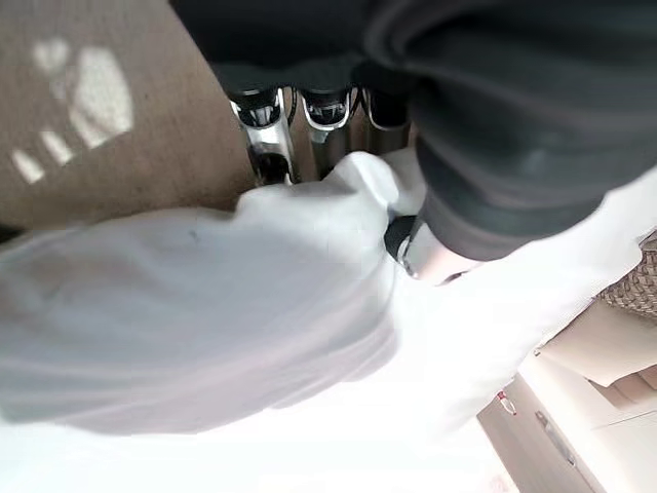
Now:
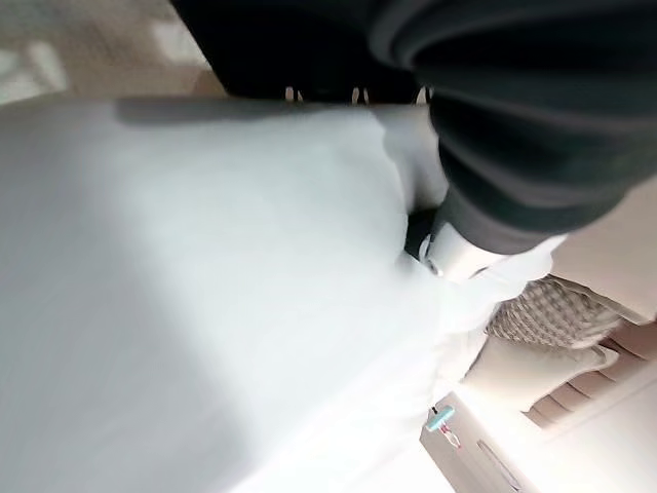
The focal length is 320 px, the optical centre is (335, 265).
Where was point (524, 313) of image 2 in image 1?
[652, 278]
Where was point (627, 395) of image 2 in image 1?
out of view
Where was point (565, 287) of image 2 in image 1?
out of view
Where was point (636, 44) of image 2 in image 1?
on the gripper
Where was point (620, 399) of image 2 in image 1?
out of view
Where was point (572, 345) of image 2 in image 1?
out of view
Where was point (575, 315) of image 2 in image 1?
out of view
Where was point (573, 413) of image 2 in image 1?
out of view
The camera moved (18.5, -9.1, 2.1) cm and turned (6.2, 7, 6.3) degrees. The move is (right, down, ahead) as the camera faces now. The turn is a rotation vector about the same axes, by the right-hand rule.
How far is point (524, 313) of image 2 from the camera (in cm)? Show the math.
Same point in image 1: (652, 278)
Lens distortion: small
Without the rotation = (652, 278) rotated by (-6.2, -7, -6.3) degrees = (585, 280)
Shift in x = 585 − 524 = 61 px
Pixels from centre = 585 − 335 = 250 px
Depth = (focal length × move right − pixels from centre × move ahead) ÷ shift = (320 × 18.5 − 250 × 2.1) ÷ 61 = (5920 − 525) ÷ 61 = 5395 ÷ 61 = 88.4 cm
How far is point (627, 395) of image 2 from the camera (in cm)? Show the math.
Same point in image 1: out of view, so can't triangulate
Estimated depth ≈ 103.2 cm
